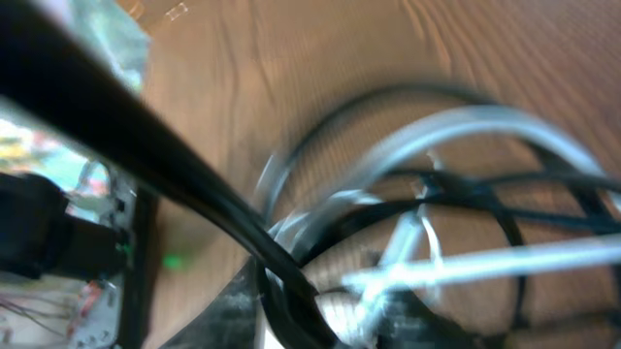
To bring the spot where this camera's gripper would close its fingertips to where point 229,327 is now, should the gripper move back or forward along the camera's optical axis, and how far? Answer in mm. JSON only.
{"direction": "back", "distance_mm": 25}

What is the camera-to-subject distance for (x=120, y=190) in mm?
413

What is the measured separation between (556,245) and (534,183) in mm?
45

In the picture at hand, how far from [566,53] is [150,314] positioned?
0.463m

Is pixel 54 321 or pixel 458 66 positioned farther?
pixel 54 321

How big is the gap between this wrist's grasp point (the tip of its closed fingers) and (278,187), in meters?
0.241

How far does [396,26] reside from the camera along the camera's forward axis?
0.359m

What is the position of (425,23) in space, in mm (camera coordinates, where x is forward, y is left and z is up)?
(341, -128, 163)

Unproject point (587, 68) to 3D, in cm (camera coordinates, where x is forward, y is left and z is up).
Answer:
(24.3, -21.8, 8.2)

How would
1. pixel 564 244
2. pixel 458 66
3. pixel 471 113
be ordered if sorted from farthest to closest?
pixel 458 66, pixel 471 113, pixel 564 244

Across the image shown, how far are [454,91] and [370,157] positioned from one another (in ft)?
0.319

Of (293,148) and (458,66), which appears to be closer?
(458,66)

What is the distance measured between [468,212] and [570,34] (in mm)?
178

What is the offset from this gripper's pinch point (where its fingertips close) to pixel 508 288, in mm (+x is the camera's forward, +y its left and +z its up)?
(109, -132, -41)

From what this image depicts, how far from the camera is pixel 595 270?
0.189 m

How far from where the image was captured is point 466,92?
28.1 cm

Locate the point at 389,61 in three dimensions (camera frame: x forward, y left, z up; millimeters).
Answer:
(341, -89, 121)

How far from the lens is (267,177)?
1.135ft

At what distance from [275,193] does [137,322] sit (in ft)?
0.661

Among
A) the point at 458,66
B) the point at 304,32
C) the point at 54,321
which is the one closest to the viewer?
the point at 458,66

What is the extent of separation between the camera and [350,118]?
1.081ft

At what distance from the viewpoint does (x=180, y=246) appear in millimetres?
360

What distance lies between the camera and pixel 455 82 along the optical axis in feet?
0.955

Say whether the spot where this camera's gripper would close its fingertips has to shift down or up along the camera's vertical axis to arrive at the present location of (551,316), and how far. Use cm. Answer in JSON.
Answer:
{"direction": "down", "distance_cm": 5.2}

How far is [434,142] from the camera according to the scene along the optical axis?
0.899 feet

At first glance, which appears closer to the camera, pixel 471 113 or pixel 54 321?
pixel 471 113

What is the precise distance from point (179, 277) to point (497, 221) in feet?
1.010
